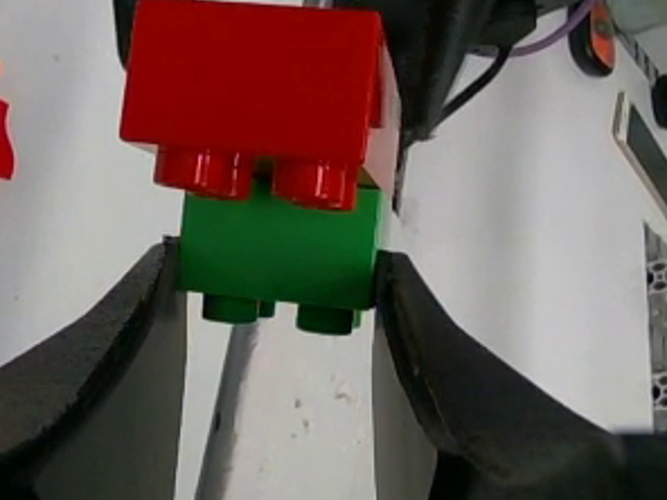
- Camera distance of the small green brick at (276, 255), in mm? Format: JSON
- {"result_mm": 132}
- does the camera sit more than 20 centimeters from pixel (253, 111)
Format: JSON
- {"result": false}
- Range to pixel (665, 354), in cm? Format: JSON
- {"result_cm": 88.9}
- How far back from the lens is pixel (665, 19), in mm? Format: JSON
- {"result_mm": 979}
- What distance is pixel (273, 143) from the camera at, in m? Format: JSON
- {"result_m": 0.107}
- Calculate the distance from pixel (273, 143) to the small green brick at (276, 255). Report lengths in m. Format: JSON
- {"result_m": 0.029}
